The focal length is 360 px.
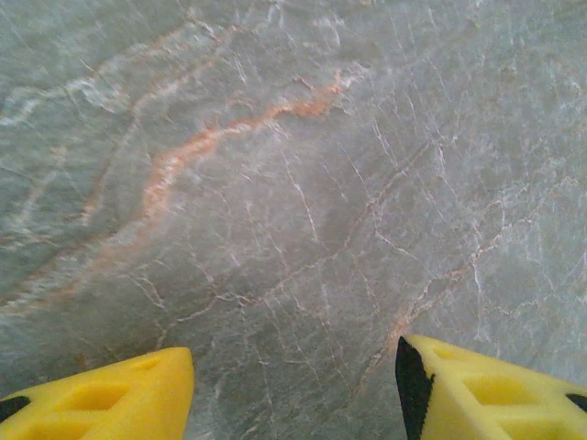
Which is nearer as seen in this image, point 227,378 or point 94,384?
point 94,384

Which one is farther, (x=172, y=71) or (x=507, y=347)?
(x=507, y=347)

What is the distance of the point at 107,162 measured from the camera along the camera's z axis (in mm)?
93

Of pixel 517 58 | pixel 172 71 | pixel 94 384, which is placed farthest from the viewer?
pixel 517 58

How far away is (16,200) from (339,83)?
10.7 cm

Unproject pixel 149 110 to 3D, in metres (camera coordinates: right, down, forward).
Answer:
(-0.038, -0.030, 0.098)

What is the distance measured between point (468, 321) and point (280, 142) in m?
0.136

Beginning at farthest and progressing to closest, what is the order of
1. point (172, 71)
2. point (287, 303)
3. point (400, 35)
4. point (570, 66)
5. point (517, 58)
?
point (570, 66), point (517, 58), point (400, 35), point (287, 303), point (172, 71)

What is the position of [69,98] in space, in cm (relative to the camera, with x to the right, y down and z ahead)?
(-5.4, -3.0, 8.8)

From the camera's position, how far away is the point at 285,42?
12.0 centimetres

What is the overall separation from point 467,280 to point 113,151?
16.8cm

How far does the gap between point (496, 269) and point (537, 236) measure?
0.050 metres

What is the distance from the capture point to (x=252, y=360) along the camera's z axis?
4.61 inches

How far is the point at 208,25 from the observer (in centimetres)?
10.6

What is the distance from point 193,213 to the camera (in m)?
0.105

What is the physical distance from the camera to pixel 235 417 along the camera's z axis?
0.114 metres

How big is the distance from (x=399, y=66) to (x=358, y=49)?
2.3 centimetres

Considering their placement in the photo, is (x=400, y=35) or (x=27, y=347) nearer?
(x=27, y=347)

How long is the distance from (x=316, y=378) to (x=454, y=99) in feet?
0.460

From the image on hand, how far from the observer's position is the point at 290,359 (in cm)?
12.5

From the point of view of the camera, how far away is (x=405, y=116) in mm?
153

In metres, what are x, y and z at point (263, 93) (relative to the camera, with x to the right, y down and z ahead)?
(-0.008, -0.041, 0.117)

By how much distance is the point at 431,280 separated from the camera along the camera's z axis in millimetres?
165
